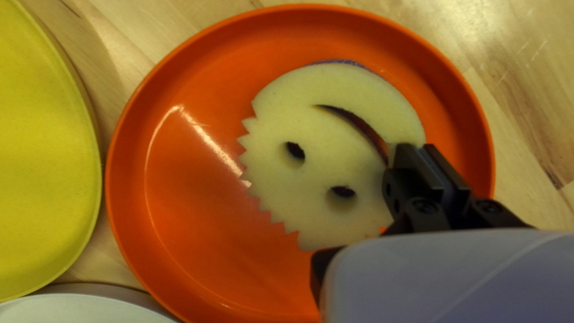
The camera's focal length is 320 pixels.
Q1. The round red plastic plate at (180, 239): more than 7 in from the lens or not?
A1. yes

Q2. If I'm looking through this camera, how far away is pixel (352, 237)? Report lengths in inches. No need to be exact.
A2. I'd say 7 in.

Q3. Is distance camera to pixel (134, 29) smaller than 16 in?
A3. yes

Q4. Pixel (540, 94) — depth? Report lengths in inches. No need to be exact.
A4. Looks like 8 in.

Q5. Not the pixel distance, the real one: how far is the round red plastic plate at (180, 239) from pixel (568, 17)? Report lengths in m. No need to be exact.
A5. Best guess: 0.29 m.

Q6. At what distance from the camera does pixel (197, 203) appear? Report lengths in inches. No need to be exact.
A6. Its depth is about 9 in.

